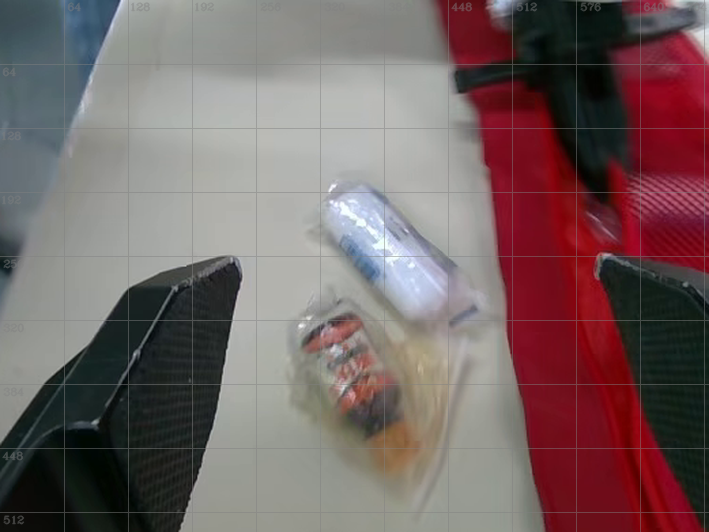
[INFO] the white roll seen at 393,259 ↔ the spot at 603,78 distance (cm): 13.9
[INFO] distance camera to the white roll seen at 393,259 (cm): 23.5
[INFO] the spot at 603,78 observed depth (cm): 25.3
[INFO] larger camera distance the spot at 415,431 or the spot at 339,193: spot at 339,193
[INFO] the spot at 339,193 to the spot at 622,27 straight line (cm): 15.5
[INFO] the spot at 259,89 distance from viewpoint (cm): 29.0
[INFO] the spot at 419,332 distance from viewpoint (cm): 23.7
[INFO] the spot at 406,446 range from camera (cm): 20.8
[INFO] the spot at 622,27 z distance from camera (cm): 23.9
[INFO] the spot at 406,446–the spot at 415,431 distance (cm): 0.7
